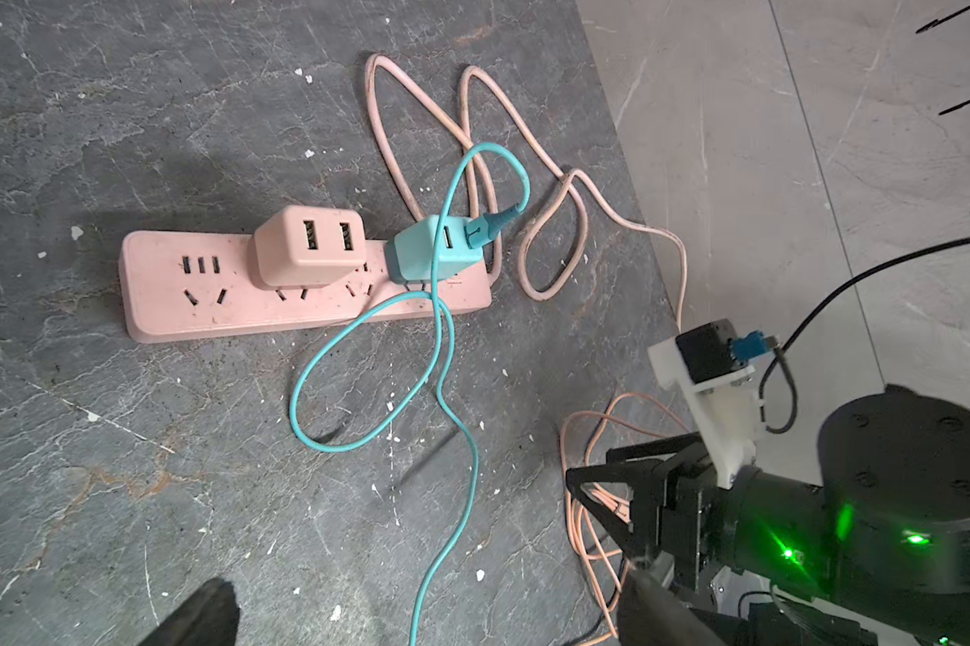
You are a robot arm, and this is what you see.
(1) From the camera's view, which way should the pink power strip at column 192, row 287 be slid if it is meant to get closer to the teal charger block at column 412, row 245 sideways: right or left?
1: right
2: left
Solution: 1
(2) In a horizontally flipped copy of this photo, which side of the teal charger block at column 412, row 245 would the pink power strip at column 192, row 287 be on: right or left?
1: left
2: right
Solution: 2
